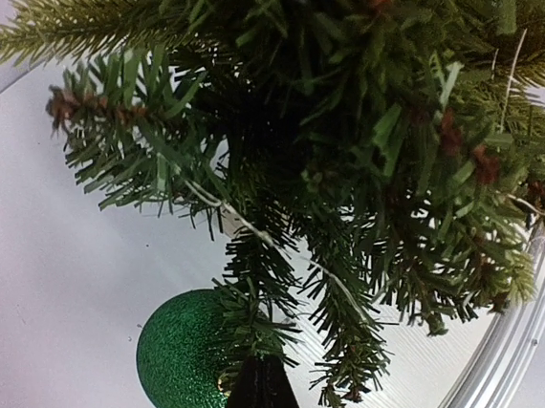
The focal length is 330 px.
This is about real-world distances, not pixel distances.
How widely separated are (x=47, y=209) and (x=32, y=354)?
0.160 meters

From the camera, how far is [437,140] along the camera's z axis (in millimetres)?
52

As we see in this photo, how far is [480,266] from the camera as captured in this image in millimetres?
63

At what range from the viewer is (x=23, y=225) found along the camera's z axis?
0.289m

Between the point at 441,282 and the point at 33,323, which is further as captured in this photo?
the point at 33,323

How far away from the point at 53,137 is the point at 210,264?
245 mm

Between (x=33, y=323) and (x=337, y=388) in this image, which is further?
(x=33, y=323)

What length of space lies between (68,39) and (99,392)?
12.71 inches

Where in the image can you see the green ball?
(183, 359)

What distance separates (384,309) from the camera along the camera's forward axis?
349mm

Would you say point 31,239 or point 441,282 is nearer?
point 441,282

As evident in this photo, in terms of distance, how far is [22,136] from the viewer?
0.315m

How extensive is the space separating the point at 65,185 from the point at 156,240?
0.411 ft

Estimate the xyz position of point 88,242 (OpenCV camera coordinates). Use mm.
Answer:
(-193, 41, 303)

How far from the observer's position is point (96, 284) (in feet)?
0.961

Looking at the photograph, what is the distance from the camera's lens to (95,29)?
8.1 centimetres

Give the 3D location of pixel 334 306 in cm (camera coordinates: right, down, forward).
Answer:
(2.7, 4.5, 13.8)

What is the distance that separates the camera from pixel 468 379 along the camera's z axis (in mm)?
344
